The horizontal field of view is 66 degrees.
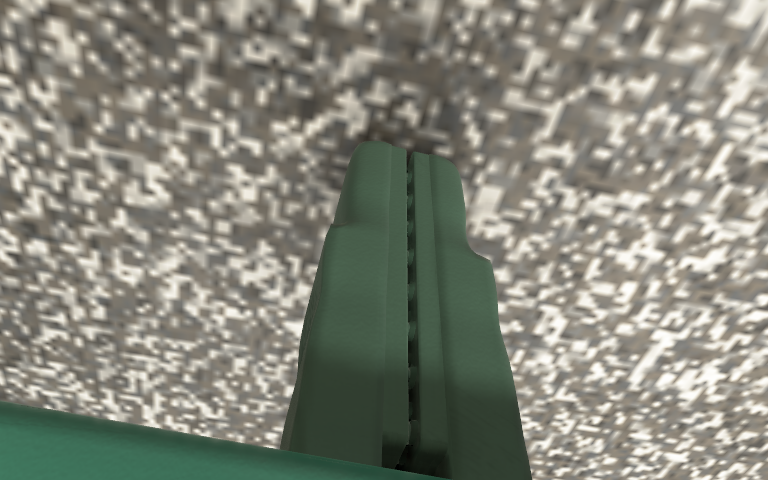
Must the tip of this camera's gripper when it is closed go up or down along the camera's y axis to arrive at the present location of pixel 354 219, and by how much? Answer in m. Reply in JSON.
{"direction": "down", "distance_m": 0.018}

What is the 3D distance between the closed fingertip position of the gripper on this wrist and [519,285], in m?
0.045

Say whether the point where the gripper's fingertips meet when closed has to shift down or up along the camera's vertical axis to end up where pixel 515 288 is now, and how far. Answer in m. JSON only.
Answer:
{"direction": "down", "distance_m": 0.034}

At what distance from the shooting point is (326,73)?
0.114 meters

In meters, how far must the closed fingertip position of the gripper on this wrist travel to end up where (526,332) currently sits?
0.058

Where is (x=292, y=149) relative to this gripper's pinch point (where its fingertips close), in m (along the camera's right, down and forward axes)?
(-0.022, 0.003, -0.020)

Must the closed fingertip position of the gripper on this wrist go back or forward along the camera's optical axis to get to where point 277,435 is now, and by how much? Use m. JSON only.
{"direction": "forward", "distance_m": 0.040}

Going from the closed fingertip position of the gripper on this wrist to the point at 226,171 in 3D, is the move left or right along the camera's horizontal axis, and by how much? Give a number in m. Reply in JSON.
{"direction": "left", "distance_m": 0.037}

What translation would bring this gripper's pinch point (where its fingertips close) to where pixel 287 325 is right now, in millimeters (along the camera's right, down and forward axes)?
(-28, 44, 11)

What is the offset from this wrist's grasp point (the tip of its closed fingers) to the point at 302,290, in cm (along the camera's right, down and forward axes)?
(-2.3, 3.4, 0.3)

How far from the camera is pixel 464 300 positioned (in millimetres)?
88

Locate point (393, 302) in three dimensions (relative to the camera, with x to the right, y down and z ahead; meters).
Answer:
(0.001, 0.009, 0.085)

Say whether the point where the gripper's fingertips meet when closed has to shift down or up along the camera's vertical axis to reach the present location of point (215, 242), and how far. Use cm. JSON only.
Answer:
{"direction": "down", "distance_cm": 2.2}

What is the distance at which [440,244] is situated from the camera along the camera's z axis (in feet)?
0.320

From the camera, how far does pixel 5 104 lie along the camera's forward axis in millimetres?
119

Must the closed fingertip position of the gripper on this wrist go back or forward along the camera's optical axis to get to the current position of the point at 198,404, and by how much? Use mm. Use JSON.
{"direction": "forward", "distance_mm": 31}

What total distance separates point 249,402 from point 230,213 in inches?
2.66

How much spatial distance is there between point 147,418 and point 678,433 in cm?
16.1

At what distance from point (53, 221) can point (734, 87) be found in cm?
14.7

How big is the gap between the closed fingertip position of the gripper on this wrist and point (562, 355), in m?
0.071
